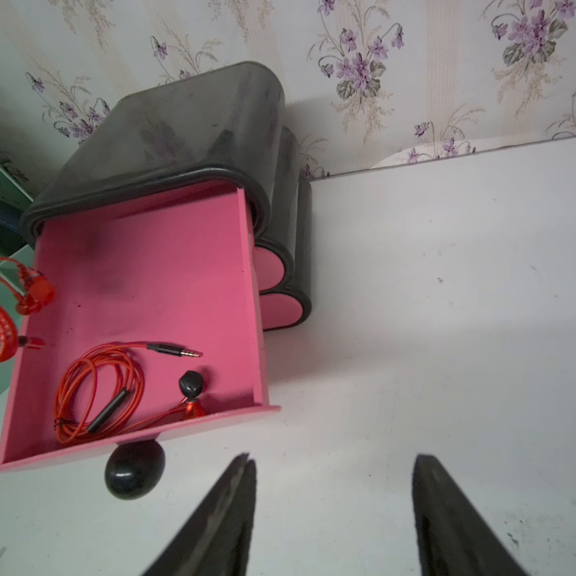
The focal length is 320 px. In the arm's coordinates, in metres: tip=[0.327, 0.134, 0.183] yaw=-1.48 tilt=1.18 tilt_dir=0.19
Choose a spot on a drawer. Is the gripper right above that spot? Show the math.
Drawer: at (163, 259)
Where the gripper would land: (384, 538)
Gap right in the picture ≈ -0.148 m
Gap up in the picture ≈ 0.160 m
Picture right, in the arm's axes = (cos(yaw), sin(yaw)) = (cos(-1.48), sin(-1.48)) = (0.091, -0.996)
Picture up, in the arm's axes = (-sin(yaw), cos(yaw)) = (0.996, 0.091)
Move = gap right × picture right + gap up × picture up = -0.148 × (0.091, -0.996) + 0.160 × (0.996, 0.091) = (0.146, 0.162) m
Goal = tip + move = (0.327, 0.134) + (0.146, 0.162) = (0.473, 0.296) m
Length of the move = √(0.146² + 0.162²) = 0.218 m
Lined up (within 0.02 m)? 0.218 ≥ 0.02, so no
